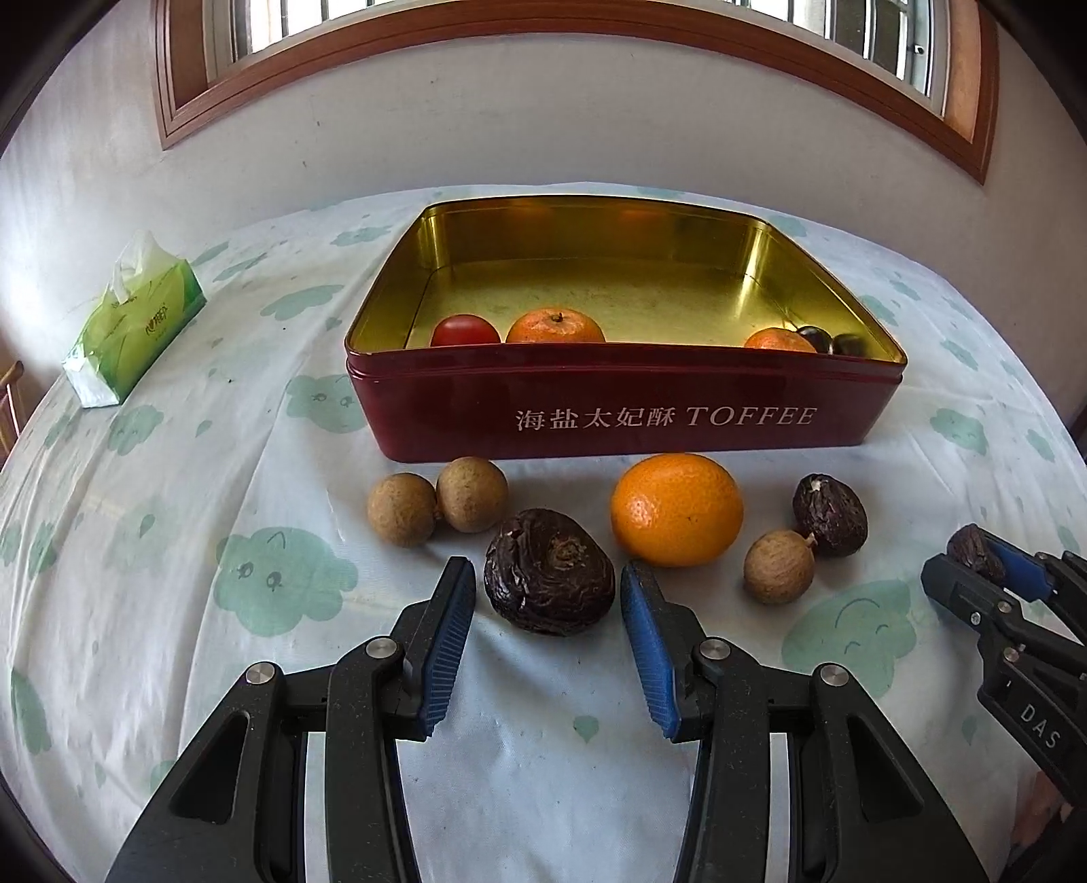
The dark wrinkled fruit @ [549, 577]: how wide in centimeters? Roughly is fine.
around 4 cm
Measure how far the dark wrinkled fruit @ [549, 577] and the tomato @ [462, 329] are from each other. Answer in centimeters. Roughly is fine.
around 11 cm
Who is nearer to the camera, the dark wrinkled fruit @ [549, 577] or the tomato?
the dark wrinkled fruit
